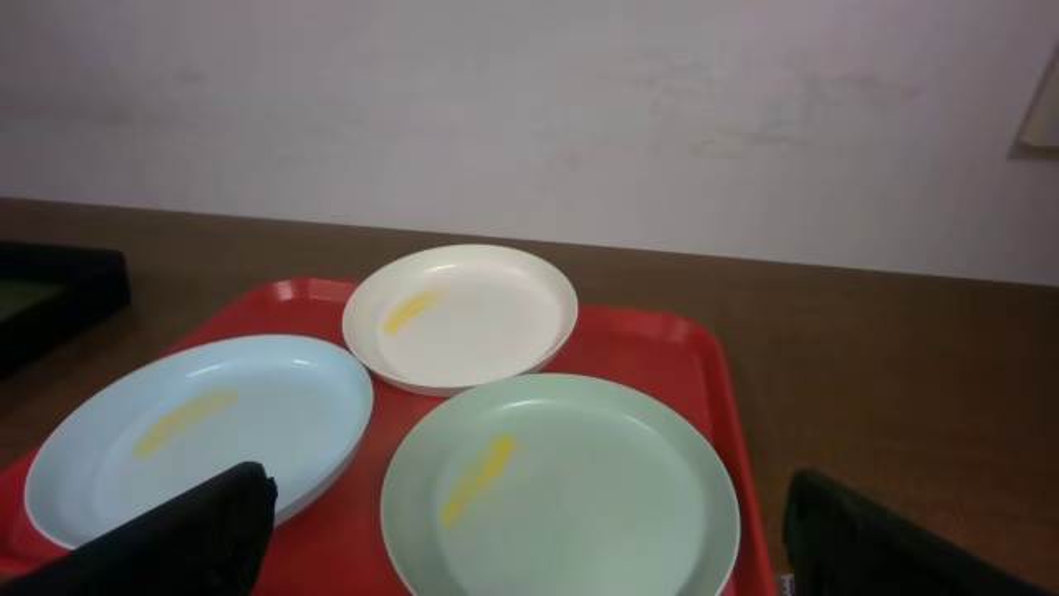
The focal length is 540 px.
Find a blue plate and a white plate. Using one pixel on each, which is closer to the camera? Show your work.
Blue plate: at (201, 434), depth ≈ 34.4 cm
White plate: at (460, 315), depth ≈ 46.0 cm
Comparison: 34.4 < 46.0
Closer: blue plate
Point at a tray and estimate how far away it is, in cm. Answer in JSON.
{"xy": [662, 338], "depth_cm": 44.3}
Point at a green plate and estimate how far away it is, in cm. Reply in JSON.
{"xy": [563, 487], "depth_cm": 30.9}
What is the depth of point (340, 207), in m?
0.666
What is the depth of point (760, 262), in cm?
58.8
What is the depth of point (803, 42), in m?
0.494
